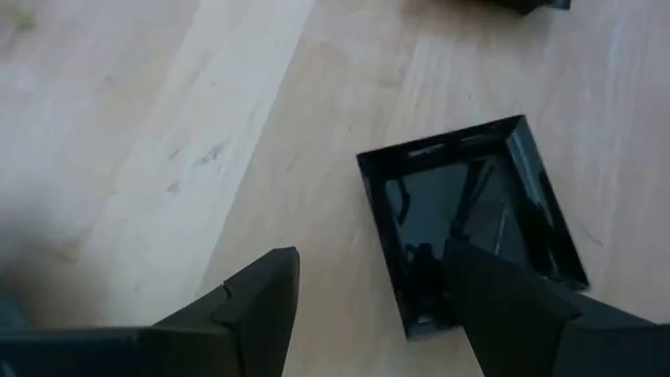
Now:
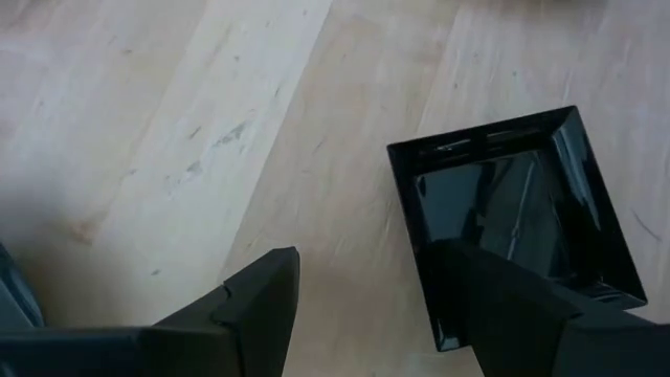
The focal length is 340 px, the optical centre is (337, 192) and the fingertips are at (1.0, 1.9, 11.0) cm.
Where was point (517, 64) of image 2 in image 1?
[472, 87]
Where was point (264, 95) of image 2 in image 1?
[239, 118]
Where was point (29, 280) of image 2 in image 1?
[16, 298]
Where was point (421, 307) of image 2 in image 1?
[391, 303]
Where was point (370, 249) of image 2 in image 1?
[342, 253]
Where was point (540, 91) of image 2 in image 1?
[493, 111]
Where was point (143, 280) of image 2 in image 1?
[126, 294]
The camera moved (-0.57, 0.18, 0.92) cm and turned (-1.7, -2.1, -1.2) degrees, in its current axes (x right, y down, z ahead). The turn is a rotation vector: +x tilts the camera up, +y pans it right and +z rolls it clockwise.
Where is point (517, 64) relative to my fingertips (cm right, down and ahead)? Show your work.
Same point in image 1: (472, 87)
Lens distortion: small
Corrected for the turn = (472, 87) rotated by (1.7, 2.1, 1.2) degrees = (490, 77)
Disparity in x = 490 − 517 = -27 px
Pixels from centre = 490 − 337 = 153 px
Depth = (focal length × move right − pixels from centre × move ahead) / disparity = (340 × (-0.57) − 153 × 0.92) / (-27) = (-193.8 − 140.76) / (-27) = -334.56 / (-27) = 12.4 cm
Right of the camera = (x − centre x) × depth / focal length = (517 − 337) × 12.4 / 340 = 6.6 cm
Down from the camera = (y − centre y) × depth / focal length = (64 − 192) × 12.4 / 340 = -4.7 cm
Offset = (right, down, depth) − fingertips = (6.6, -4.7, 12.4) − (1.0, 1.9, 11.0) = (5.6, -6.6, 1.4) cm
Between the fingers? no
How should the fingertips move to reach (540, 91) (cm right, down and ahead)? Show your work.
Same point in image 1: (493, 111)
Lens distortion: small
Corrected for the turn = (493, 111) rotated by (1.7, 2.1, 1.2) degrees = (511, 102)
Disparity in x = 511 − 540 = -29 px
Pixels from centre = 511 − 337 = 174 px
Depth = (focal length × move right − pixels from centre × move ahead) / disparity = (340 × (-0.57) − 174 × 0.92) / (-29) = (-193.8 − 160.08) / (-29) = -353.88 / (-29) = 12.2 cm
Right of the camera = (x − centre x) × depth / focal length = (540 − 337) × 12.2 / 340 = 7.3 cm
Down from the camera = (y − centre y) × depth / focal length = (91 − 192) × 12.2 / 340 = -3.6 cm
Offset = (right, down, depth) − fingertips = (7.3, -3.6, 12.2) − (1.0, 1.9, 11.0) = (6.3, -5.5, 1.2) cm
Between the fingers? no
